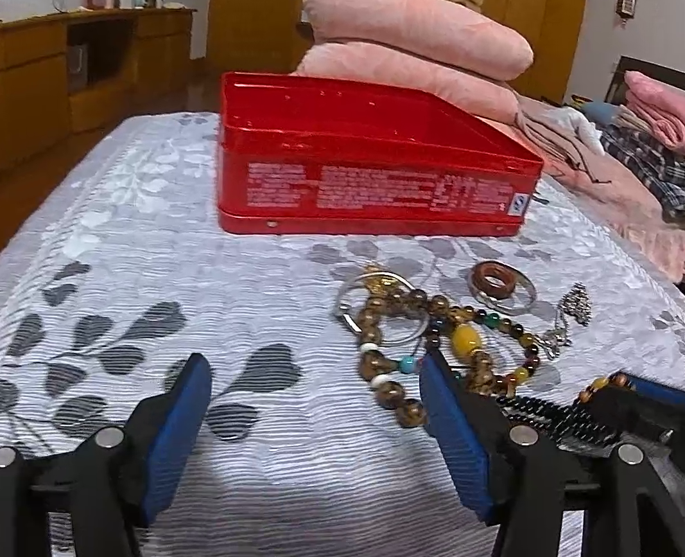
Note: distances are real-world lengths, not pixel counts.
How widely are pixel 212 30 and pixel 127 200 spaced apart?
4098mm

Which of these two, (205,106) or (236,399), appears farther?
(205,106)

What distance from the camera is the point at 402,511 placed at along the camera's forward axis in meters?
0.12

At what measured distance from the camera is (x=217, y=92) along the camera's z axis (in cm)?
256.5

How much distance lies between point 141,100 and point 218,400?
243.4cm

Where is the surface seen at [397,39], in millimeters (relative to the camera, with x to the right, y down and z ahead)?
(154, -624, 897)

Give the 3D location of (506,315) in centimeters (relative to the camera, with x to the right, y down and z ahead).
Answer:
(9.9, 2.3, 22.4)

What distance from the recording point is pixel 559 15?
2533 millimetres

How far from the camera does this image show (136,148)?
33.1 cm

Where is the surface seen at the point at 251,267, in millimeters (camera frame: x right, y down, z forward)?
(-50, -6, 216)

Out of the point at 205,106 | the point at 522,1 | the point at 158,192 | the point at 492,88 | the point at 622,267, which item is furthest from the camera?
the point at 522,1

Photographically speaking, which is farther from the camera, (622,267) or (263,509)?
(622,267)

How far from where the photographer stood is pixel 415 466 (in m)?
0.14

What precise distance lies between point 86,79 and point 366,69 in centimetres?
152.0

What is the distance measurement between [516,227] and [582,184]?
2.427 feet

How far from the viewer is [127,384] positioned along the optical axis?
139 millimetres

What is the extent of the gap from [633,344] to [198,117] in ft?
1.65

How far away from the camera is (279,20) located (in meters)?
3.20

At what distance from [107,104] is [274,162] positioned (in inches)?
77.99

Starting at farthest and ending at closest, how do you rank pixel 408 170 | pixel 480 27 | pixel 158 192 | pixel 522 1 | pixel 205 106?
pixel 522 1 > pixel 205 106 > pixel 480 27 > pixel 158 192 > pixel 408 170

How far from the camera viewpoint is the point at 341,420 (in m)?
0.15

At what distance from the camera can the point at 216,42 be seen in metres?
3.37

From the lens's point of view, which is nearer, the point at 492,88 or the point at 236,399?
the point at 236,399
